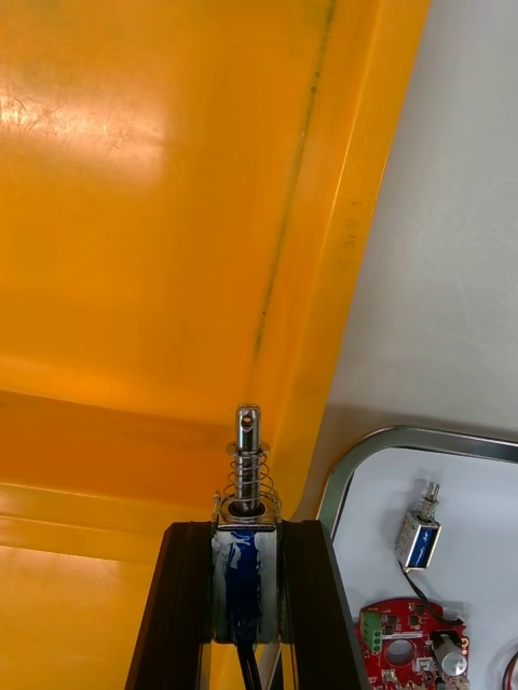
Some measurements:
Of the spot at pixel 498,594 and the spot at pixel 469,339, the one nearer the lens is the spot at pixel 469,339.
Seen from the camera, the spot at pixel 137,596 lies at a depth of 25.8 cm.
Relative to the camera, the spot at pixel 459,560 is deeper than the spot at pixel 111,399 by 3.9 cm.
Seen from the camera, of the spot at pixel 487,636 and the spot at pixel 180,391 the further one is the spot at pixel 487,636.
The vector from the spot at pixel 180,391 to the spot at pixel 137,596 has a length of 13.8 cm.
